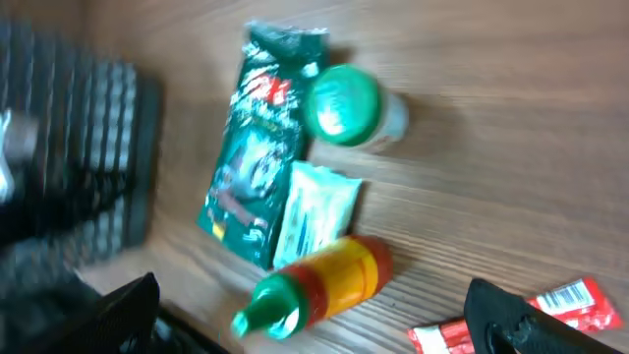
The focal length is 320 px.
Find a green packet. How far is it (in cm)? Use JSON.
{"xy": [285, 52], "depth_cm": 37.8}
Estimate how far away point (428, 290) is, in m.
0.298
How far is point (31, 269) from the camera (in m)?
0.439
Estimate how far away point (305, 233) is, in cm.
34.9
